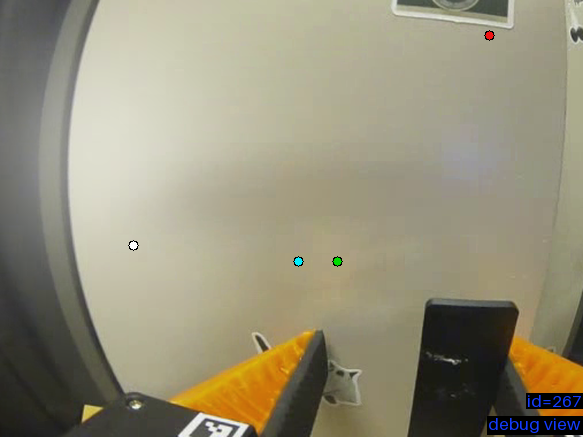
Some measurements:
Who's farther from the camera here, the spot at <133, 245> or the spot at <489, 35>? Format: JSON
{"answer": "spot at <133, 245>"}
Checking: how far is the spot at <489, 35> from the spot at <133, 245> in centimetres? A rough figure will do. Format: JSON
{"answer_cm": 19}
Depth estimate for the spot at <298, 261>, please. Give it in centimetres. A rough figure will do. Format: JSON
{"answer_cm": 15}
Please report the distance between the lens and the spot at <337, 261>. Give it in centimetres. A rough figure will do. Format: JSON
{"answer_cm": 14}
